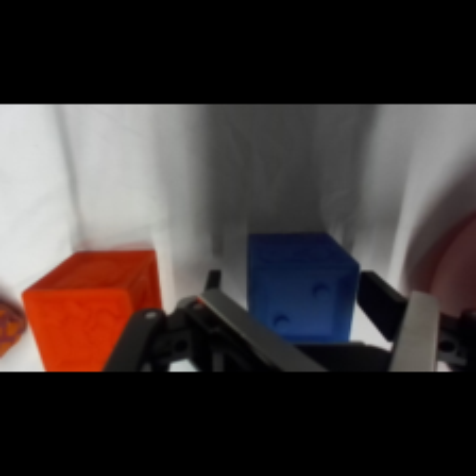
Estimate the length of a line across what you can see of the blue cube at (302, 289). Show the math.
Actual size ≈ 5.8 cm
Edges: (247, 289), (355, 289)
Size in pixels = 355 − 247 = 108 px
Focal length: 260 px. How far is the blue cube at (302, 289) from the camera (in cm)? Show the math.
Distance from the camera = focal length × actual size / size in pixels = 260 × 5.8 / 108 = 14.0 cm
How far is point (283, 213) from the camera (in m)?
0.173
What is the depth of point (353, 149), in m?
0.161
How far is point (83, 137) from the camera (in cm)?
15.7
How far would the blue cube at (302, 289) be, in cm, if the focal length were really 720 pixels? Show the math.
Distance from the camera = focal length × actual size / size in pixels = 720 × 5.8 / 108 = 38.7 cm
